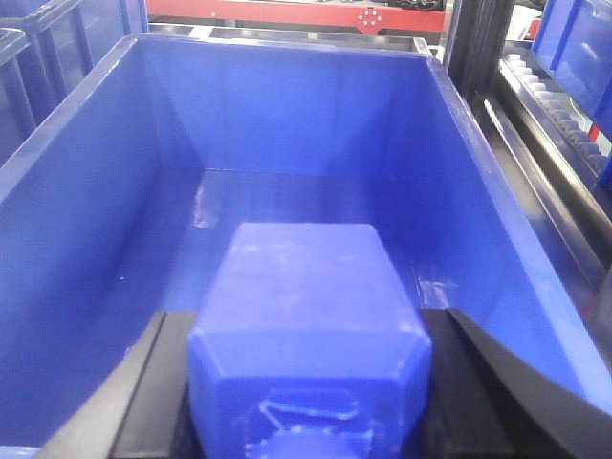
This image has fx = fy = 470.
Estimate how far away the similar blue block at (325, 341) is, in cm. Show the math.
Physical span ≈ 3.7 cm
Edge pixels: (188, 341), (428, 341)
Span in the image = 428 − 188 = 240 px
Distance from the camera = focal length × physical span ÷ span in the image = 470 × 3.7 ÷ 240 = 7.2 cm
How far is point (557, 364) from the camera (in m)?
0.246
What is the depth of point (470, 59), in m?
0.846
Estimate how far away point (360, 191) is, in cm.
60.1
